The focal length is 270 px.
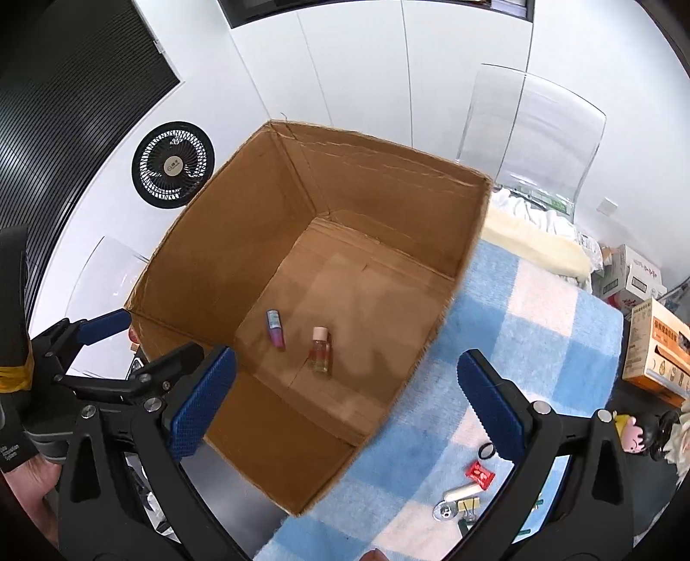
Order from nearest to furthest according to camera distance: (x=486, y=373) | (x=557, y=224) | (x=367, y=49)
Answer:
(x=486, y=373)
(x=557, y=224)
(x=367, y=49)

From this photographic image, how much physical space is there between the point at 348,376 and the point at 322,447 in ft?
0.366

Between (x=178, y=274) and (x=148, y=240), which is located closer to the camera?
(x=178, y=274)

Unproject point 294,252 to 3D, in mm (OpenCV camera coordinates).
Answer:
(-87, -35, 444)

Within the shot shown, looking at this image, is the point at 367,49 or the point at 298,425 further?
the point at 367,49

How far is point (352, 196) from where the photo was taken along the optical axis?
1.183ft

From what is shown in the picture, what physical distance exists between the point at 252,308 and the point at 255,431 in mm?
239

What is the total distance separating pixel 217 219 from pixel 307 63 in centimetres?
105.1

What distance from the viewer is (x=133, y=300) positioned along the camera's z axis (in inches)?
8.74

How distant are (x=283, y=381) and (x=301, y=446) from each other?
0.138m

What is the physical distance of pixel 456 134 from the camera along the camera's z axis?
3.074ft

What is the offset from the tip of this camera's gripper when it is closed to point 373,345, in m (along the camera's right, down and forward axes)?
(0.036, 0.062, 0.224)

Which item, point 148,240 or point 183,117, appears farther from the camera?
point 148,240

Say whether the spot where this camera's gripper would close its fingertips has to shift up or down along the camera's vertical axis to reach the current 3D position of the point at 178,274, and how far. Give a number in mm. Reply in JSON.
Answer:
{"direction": "up", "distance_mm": 35}

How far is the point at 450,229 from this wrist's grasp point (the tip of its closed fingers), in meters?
0.216

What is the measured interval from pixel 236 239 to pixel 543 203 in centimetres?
91.5

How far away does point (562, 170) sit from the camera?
700mm

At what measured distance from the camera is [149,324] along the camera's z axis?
0.809 feet

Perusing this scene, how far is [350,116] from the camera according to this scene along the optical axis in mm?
1120

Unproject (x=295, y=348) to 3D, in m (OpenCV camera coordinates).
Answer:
(-0.074, 0.111, 0.374)

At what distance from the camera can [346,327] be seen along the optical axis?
0.372 meters

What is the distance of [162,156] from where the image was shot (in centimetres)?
49.6

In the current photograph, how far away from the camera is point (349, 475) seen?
11.49 inches

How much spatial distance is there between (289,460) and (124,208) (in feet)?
3.937

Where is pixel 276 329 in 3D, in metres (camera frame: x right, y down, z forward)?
(-0.102, 0.083, 0.378)

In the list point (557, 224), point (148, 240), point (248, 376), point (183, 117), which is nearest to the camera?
point (248, 376)

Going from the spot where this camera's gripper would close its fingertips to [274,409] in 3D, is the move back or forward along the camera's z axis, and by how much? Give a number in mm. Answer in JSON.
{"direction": "forward", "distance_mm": 161}
